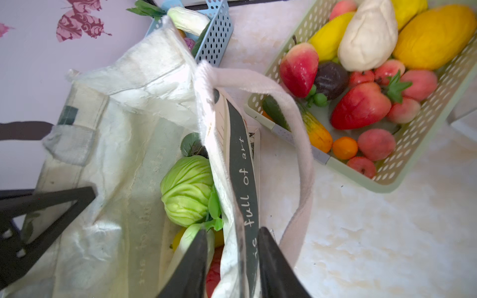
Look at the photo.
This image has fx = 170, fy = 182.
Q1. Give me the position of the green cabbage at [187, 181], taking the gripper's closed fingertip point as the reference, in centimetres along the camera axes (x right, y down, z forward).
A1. (-5.9, 0.1, 13.6)

